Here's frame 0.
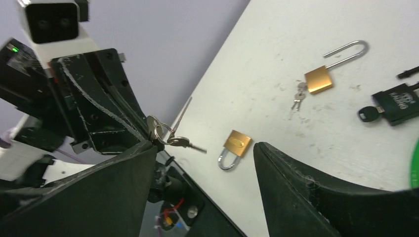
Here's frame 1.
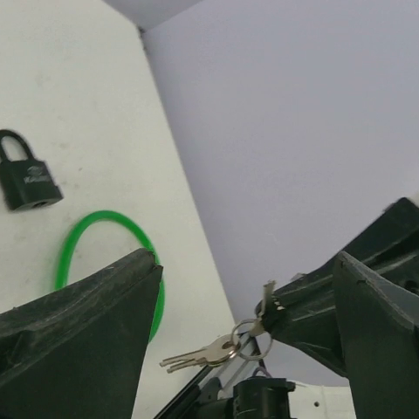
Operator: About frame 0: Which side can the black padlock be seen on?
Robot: right
